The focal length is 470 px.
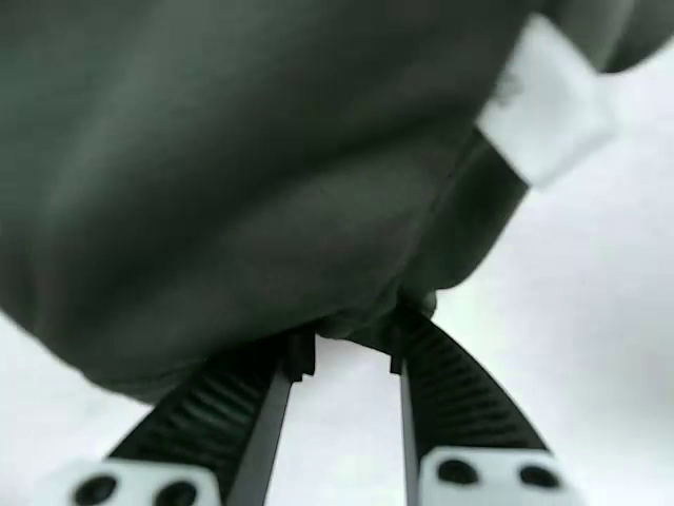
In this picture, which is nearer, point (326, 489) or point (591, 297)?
point (591, 297)

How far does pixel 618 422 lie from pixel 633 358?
0.081 ft

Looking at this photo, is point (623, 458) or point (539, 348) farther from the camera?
point (623, 458)

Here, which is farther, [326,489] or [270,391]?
[326,489]

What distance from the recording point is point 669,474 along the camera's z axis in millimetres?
159

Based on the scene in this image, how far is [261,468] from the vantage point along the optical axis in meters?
0.09

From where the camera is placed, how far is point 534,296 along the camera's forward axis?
5.03 inches

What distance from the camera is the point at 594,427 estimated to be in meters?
0.15

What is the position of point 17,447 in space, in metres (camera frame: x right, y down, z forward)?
(-0.101, 0.062, 0.150)

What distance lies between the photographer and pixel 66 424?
0.479 feet

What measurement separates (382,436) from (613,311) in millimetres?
77

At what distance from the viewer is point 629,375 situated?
0.459 feet

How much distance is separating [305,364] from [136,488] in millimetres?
56

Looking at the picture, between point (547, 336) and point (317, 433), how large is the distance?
0.244ft

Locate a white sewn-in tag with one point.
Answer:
(543, 101)

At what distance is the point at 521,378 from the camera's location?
0.14 meters

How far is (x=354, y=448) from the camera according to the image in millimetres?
152

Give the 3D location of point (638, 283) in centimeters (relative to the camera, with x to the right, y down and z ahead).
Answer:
(8.0, 0.8, 12.6)
